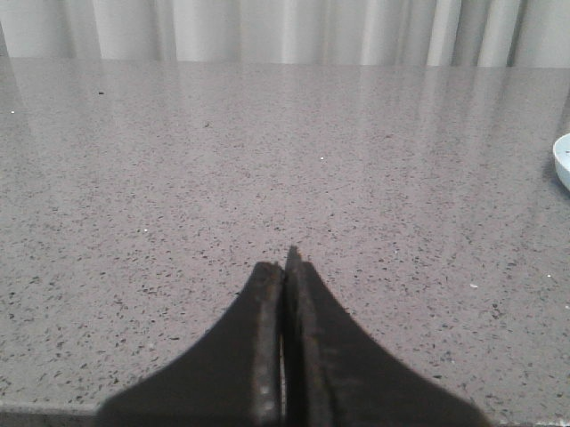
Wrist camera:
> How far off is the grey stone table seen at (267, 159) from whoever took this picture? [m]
0.368 m
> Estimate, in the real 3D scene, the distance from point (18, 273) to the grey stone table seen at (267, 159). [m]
0.198 m
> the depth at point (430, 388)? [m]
0.064 m
